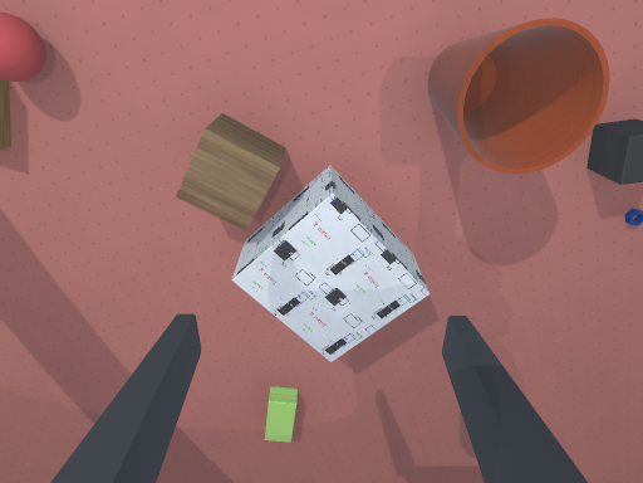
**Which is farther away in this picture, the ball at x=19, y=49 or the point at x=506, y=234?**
the point at x=506, y=234

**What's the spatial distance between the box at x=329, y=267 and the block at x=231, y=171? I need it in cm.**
9.8 cm

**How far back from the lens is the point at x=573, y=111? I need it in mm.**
226 mm

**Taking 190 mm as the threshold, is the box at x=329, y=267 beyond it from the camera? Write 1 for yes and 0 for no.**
1

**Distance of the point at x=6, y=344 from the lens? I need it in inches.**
16.6 in

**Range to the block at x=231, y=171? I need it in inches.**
11.1 in

